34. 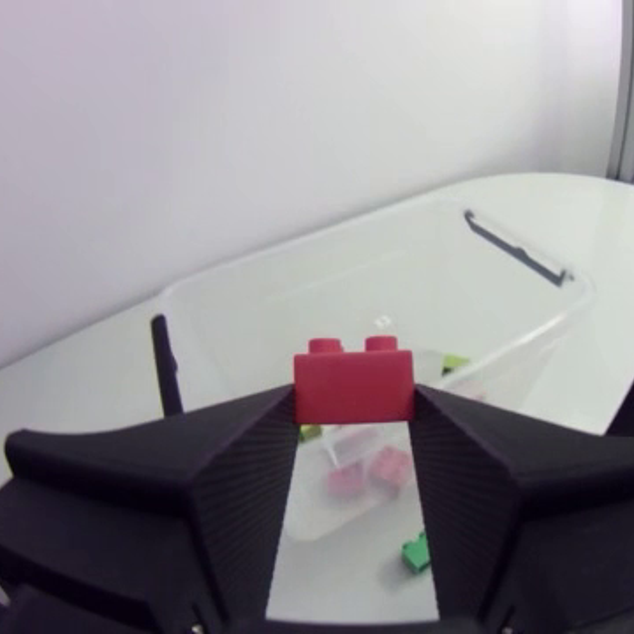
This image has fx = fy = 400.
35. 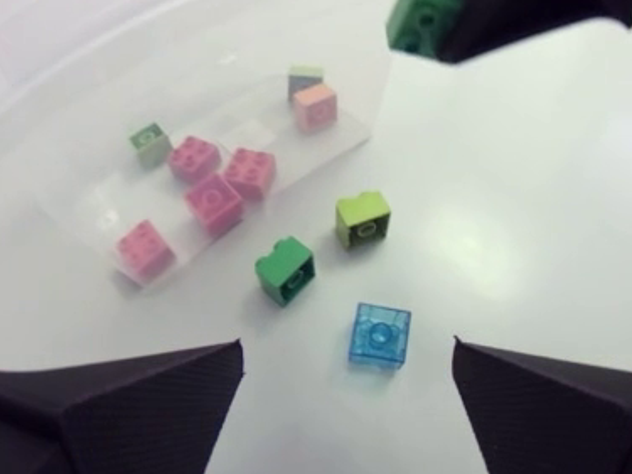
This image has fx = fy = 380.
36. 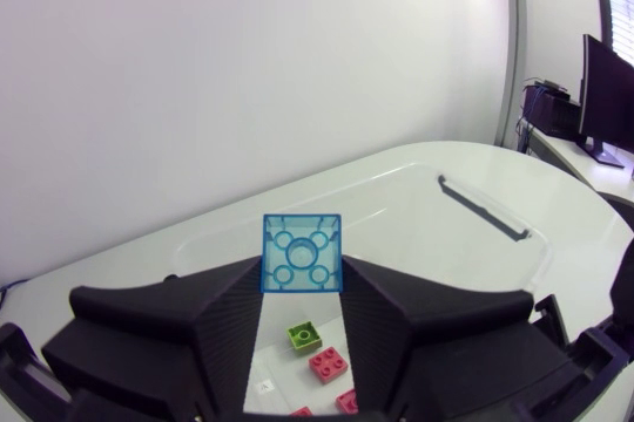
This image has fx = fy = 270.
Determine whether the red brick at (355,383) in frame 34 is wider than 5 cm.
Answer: nope
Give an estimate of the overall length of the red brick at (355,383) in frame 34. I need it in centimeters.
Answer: about 3.2 cm
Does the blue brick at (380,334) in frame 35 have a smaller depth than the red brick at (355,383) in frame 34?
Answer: nope
